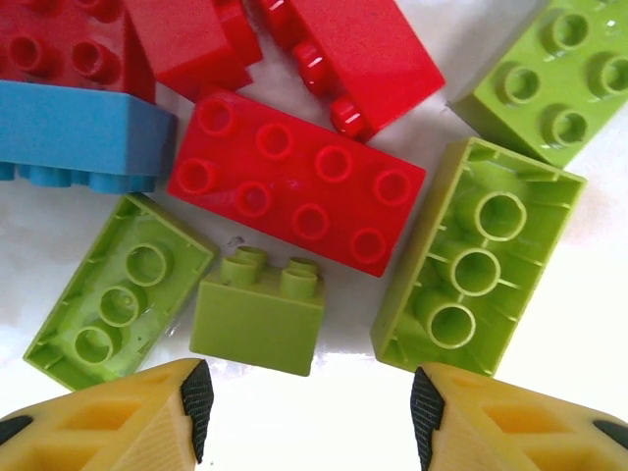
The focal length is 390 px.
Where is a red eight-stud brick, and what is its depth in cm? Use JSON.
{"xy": [295, 191], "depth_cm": 10.2}
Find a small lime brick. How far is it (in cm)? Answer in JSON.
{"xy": [257, 314], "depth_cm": 9.9}
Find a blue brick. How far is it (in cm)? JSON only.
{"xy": [79, 137], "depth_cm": 9.1}
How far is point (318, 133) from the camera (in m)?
0.099
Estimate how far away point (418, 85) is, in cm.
8.7
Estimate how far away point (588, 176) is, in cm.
11.8
